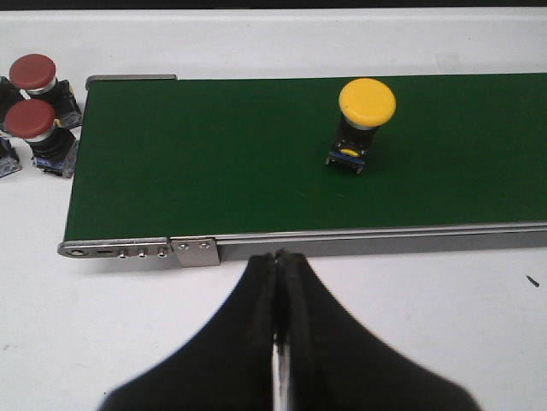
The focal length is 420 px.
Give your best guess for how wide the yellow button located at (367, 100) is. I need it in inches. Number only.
1.5
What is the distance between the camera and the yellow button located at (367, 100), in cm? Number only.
28.4
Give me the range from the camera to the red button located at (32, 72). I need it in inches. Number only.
14.2
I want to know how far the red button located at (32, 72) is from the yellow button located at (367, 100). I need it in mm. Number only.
284
